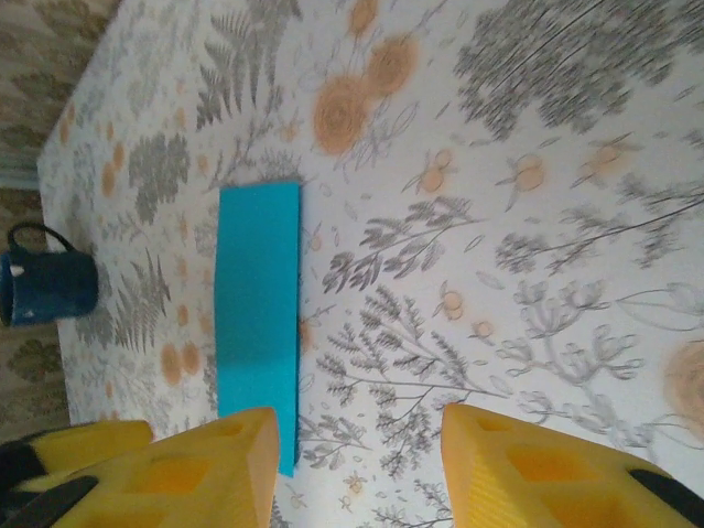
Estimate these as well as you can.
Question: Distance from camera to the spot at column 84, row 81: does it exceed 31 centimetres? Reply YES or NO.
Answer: YES

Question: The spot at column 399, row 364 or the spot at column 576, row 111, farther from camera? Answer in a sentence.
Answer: The spot at column 399, row 364 lies farther out.

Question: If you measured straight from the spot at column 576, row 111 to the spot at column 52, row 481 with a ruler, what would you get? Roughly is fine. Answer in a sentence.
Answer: They're about 29 centimetres apart.

